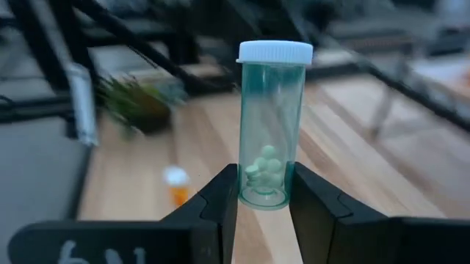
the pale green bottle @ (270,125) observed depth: 9.1cm
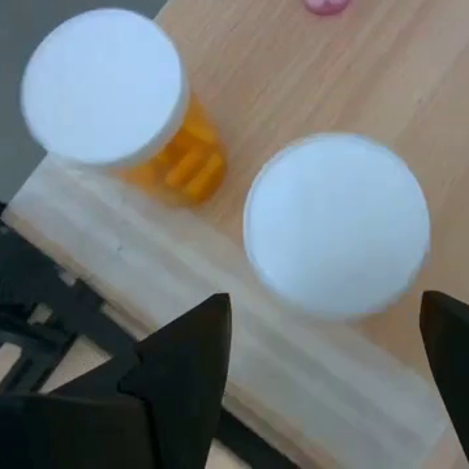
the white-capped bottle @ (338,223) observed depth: 10.1cm
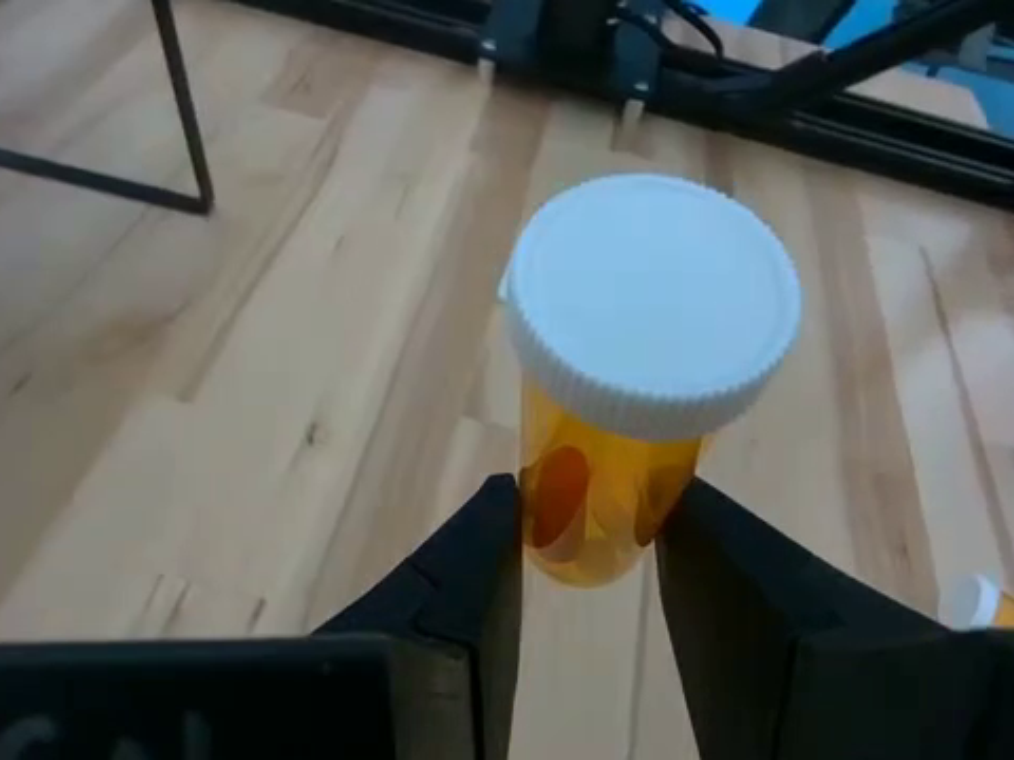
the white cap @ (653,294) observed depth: 5.9cm
